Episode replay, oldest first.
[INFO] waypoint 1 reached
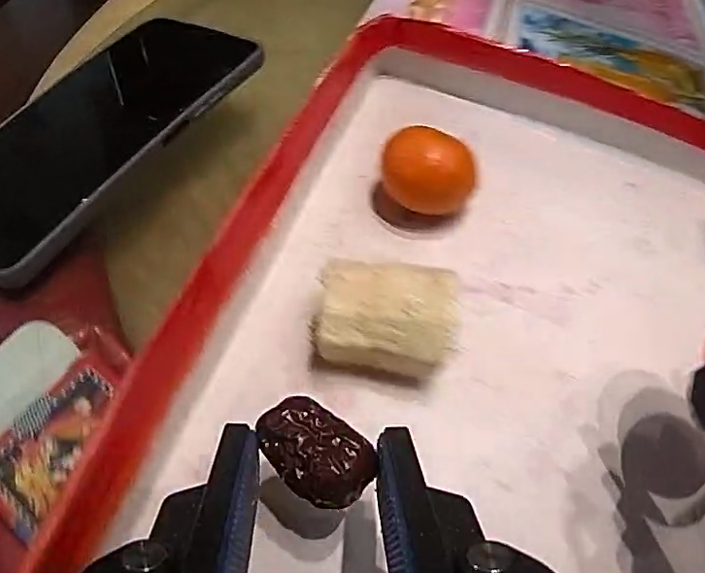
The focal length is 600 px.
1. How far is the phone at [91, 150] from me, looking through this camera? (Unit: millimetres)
218 millimeters
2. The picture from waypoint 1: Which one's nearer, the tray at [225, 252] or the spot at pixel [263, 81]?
The tray at [225, 252]
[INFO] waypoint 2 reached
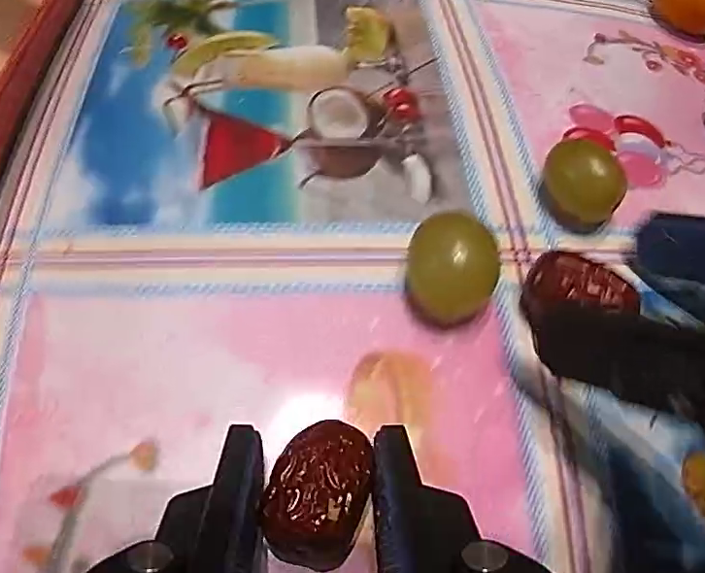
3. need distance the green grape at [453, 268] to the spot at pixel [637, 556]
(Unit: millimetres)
83 millimeters
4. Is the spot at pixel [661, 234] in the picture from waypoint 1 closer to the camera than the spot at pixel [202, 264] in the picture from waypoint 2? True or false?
False
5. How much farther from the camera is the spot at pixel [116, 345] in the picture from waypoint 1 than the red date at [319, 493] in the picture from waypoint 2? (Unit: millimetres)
79 millimeters
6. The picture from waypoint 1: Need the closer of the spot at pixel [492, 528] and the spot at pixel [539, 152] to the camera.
The spot at pixel [492, 528]
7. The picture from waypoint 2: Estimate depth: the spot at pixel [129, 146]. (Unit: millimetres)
175 millimeters
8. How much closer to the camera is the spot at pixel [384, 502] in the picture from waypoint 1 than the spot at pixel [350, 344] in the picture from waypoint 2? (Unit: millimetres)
36 millimeters
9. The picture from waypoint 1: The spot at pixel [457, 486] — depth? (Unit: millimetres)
154 millimeters
